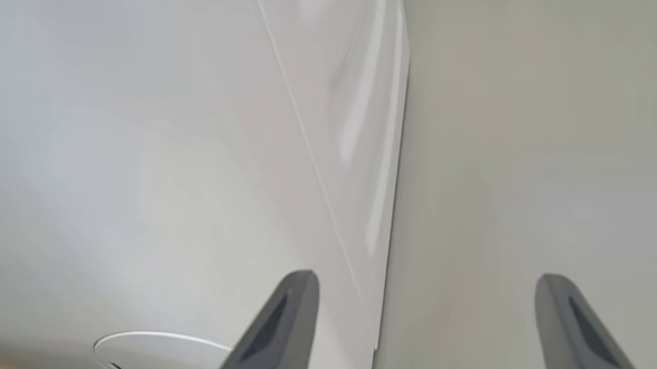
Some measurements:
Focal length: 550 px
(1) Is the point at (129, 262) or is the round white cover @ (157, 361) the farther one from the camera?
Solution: the round white cover @ (157, 361)
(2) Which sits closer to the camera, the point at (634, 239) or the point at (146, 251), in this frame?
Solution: the point at (146, 251)
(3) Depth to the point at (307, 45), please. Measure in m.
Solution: 0.258 metres
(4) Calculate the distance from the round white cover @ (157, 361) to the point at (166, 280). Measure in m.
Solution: 0.106 metres
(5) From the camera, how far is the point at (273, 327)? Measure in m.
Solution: 0.088 metres
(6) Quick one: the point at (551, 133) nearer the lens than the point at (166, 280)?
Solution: no
